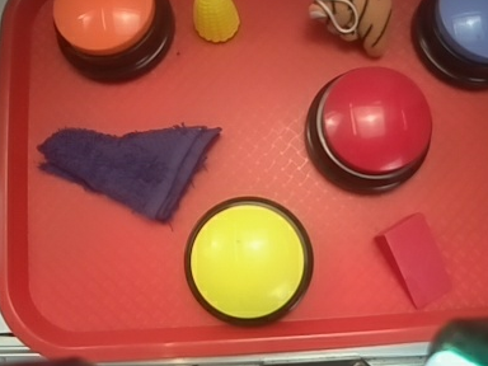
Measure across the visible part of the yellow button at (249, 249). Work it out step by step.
True size ≈ 8.3 cm
Edge pixels: (249, 198), (249, 323)
Size in the image = 323 - 198 = 125 px
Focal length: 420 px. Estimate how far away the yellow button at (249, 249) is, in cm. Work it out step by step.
Depth = focal length · true size / size in the image = 420 · 8.3 / 125 = 27.9 cm
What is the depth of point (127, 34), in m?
0.30
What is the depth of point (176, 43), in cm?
32.8
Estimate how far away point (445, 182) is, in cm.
32.3
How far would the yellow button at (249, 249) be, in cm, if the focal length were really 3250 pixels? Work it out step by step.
Depth = focal length · true size / size in the image = 3250 · 8.3 / 125 = 215.8 cm
